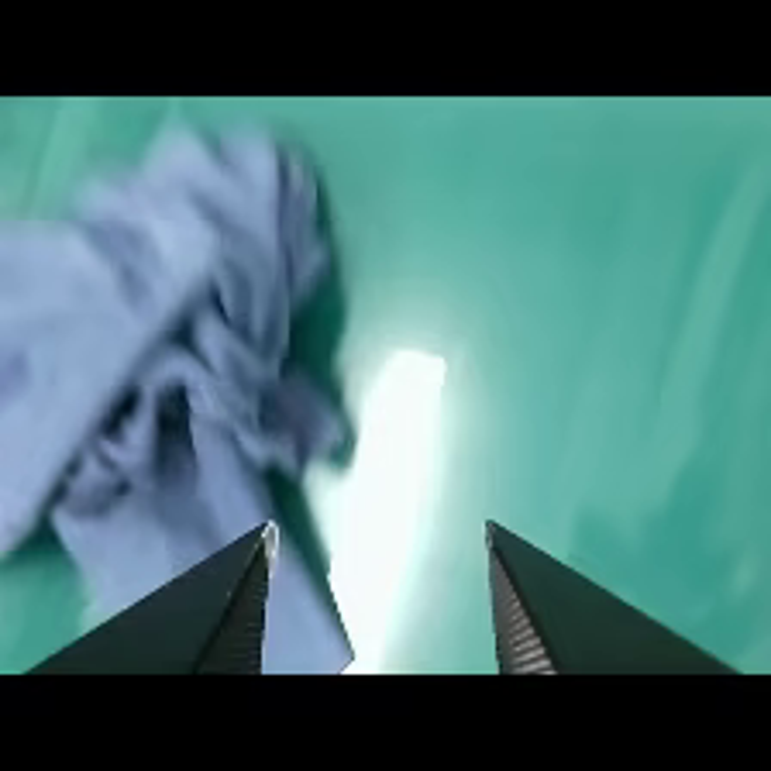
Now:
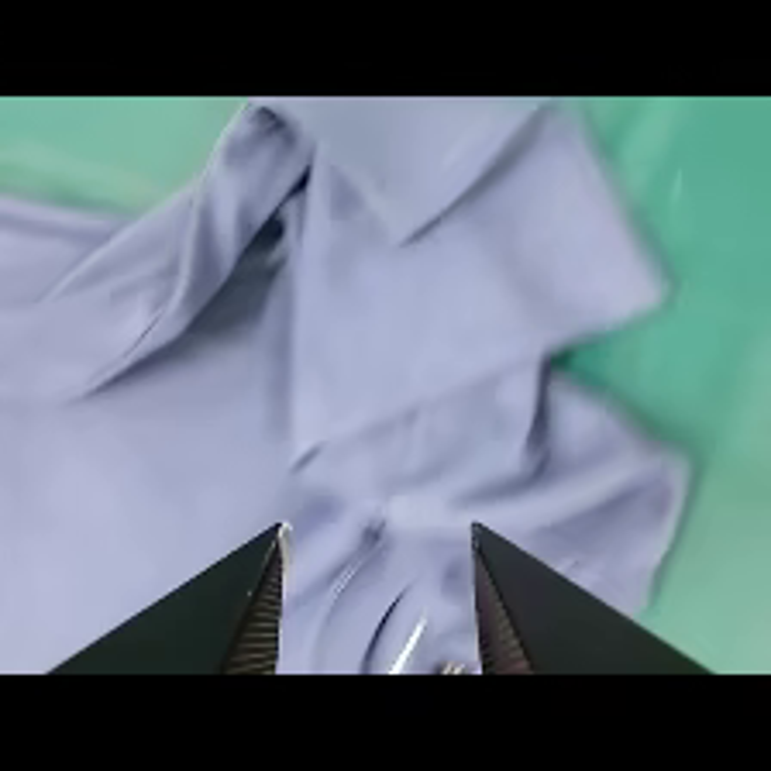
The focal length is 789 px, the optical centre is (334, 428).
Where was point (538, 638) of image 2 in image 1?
on the gripper
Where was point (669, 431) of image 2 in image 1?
out of view
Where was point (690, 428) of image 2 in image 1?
out of view
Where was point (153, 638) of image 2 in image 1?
on the gripper
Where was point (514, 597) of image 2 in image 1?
on the gripper
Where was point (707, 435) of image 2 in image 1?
out of view
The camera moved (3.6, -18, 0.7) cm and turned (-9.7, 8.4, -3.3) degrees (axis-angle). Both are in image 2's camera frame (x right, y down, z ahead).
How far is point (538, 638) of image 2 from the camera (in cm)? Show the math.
Match in image 1: it moves with the camera, so can't triangulate
Depth: about 12.8 cm
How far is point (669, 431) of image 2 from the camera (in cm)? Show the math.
Match in image 1: out of view, so can't triangulate
Depth: about 34.4 cm
